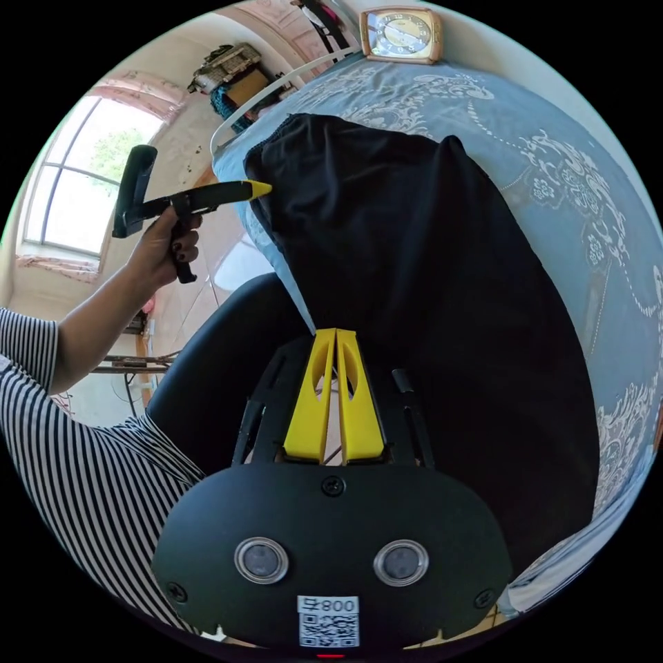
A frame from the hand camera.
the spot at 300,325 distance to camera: 33 cm
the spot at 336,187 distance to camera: 27 cm
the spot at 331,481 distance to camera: 5 cm
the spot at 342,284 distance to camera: 25 cm
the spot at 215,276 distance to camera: 150 cm
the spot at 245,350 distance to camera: 30 cm
